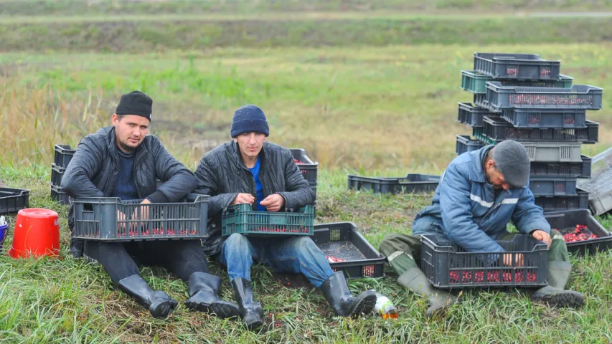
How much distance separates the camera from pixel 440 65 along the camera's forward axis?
1841 inches

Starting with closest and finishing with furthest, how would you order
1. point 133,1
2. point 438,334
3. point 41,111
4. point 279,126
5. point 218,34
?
1. point 438,334
2. point 41,111
3. point 279,126
4. point 218,34
5. point 133,1

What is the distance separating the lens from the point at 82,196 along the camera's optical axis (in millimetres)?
9328

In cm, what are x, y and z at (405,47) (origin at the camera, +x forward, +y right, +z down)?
(5819, 397, -495)

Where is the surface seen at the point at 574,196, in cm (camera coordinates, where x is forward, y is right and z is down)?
(1352, 248, 23)

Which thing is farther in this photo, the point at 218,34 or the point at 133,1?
the point at 133,1

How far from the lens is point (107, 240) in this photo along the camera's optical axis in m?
9.09

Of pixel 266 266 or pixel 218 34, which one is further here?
pixel 218 34

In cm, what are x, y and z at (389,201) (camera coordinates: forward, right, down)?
(1546, 89, 31)

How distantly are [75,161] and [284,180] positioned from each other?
1.65 metres

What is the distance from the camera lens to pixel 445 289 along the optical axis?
10.1 m

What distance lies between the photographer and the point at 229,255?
9.55m

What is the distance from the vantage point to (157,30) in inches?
2245

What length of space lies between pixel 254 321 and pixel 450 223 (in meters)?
2.01

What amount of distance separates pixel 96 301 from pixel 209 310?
0.70 meters

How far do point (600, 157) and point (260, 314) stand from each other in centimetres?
709

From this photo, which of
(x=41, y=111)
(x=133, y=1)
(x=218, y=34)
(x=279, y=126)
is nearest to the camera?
(x=41, y=111)

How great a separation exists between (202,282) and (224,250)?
48 centimetres

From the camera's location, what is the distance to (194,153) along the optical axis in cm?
2189

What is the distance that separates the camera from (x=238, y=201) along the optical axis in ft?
32.7

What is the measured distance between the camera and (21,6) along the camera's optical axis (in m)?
68.9

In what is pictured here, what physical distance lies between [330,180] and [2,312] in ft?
31.0

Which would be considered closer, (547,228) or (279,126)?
(547,228)
